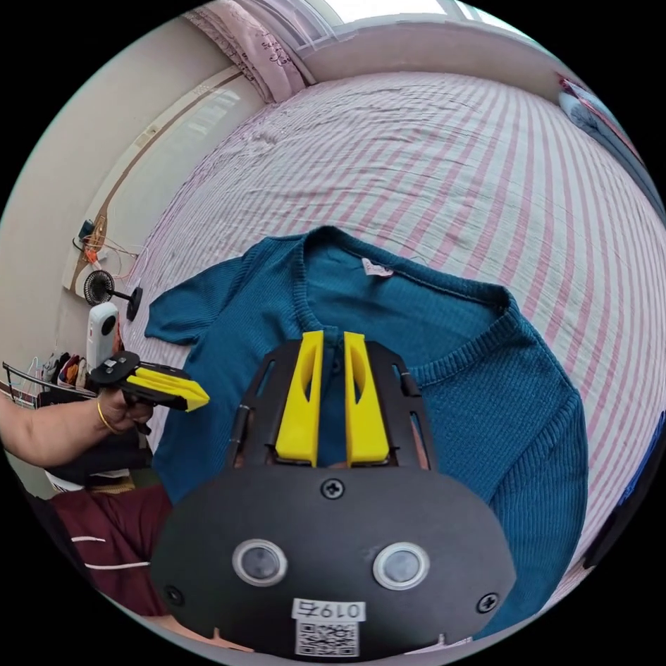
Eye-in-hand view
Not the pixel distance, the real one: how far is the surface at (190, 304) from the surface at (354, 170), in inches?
18.3
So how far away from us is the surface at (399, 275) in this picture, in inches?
7.9
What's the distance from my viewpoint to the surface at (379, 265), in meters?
0.214
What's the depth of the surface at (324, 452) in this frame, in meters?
0.191
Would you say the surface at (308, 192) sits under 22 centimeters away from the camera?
No.
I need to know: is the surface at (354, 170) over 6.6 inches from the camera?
Yes.
